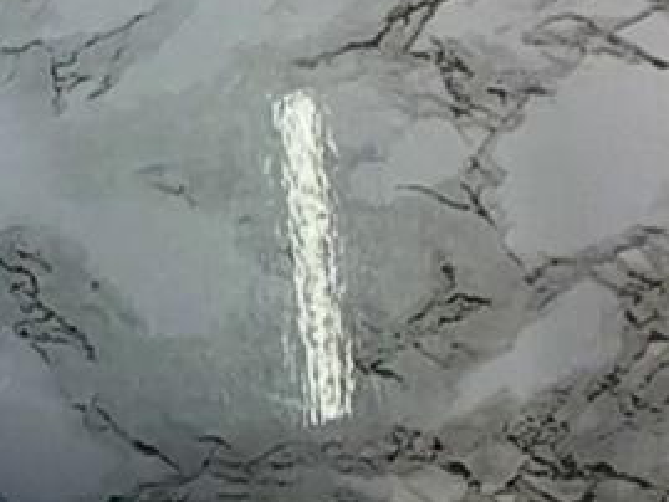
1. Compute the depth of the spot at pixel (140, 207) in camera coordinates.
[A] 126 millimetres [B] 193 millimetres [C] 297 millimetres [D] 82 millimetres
[B]
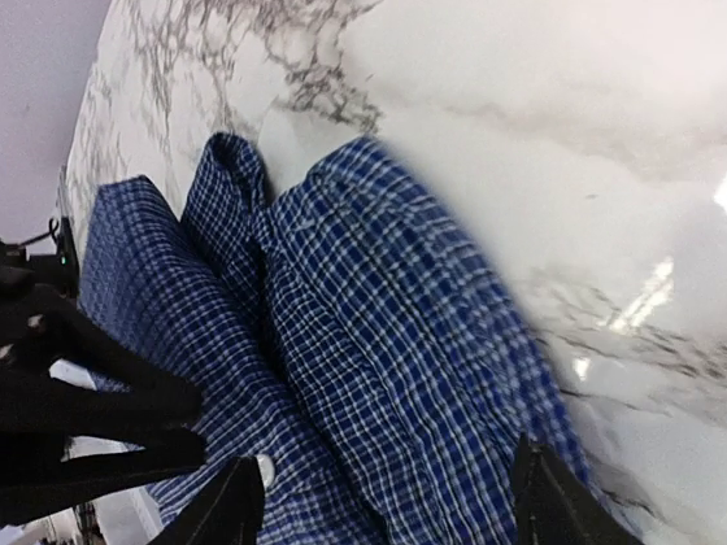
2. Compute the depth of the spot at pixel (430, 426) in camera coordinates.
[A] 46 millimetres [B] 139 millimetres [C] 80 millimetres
[B]
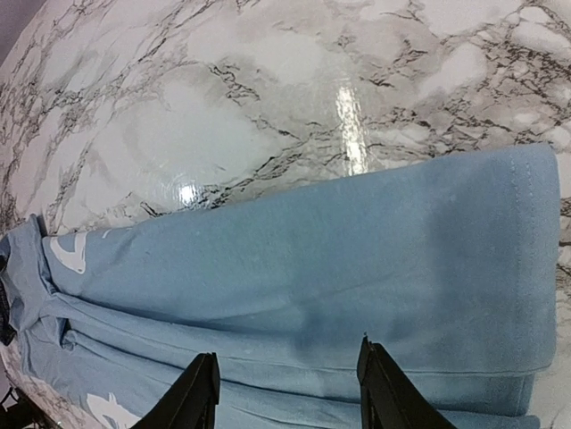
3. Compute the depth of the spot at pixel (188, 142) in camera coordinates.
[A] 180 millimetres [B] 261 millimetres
[A]
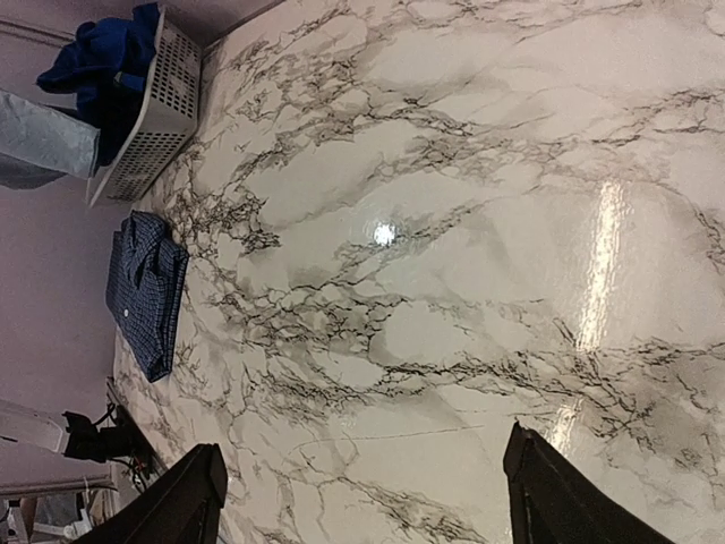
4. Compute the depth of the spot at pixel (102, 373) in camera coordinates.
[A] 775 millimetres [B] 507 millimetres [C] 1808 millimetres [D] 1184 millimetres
[A]
